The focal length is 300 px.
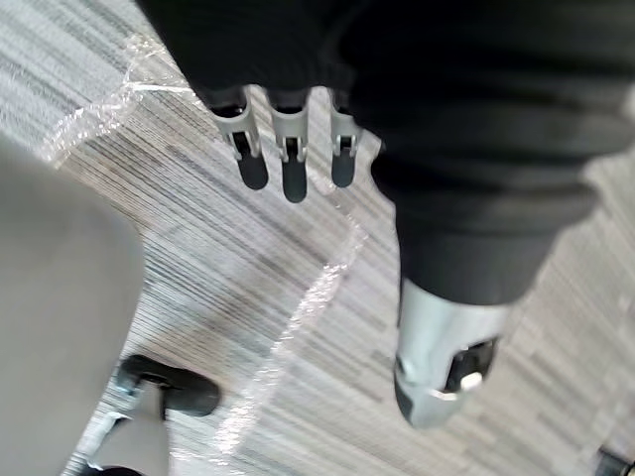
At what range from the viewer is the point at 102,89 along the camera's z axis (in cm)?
45.9

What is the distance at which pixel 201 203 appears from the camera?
52.1 centimetres

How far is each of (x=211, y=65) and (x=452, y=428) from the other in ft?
3.12

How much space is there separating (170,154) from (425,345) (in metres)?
0.53

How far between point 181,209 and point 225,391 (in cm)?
34.9

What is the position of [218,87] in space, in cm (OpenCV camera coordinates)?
(-3.2, -4.7, 8.9)

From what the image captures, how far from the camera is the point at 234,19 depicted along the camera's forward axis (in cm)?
6.8

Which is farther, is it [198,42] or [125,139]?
[125,139]

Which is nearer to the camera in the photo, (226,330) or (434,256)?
(434,256)

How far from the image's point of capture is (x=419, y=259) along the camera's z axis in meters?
0.07

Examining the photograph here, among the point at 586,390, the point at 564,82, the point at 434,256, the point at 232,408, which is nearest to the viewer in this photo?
the point at 564,82

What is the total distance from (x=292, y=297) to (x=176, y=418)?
30.2cm

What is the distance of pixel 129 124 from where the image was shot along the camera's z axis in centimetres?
47.1

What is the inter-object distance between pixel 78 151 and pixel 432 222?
574 mm

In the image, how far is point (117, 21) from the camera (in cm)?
46.3

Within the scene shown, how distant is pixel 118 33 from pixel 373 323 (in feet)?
2.26

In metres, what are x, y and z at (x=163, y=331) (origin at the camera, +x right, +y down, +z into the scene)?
(-0.287, 0.149, 0.529)

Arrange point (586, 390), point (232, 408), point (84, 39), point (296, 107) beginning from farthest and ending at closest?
point (586, 390), point (232, 408), point (84, 39), point (296, 107)

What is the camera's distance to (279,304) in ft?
1.94

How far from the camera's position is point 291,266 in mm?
589

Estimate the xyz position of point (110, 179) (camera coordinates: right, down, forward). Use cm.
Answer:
(-33.9, -10.5, 47.3)

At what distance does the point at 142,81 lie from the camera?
47.5cm

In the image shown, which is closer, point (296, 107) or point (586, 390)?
point (296, 107)
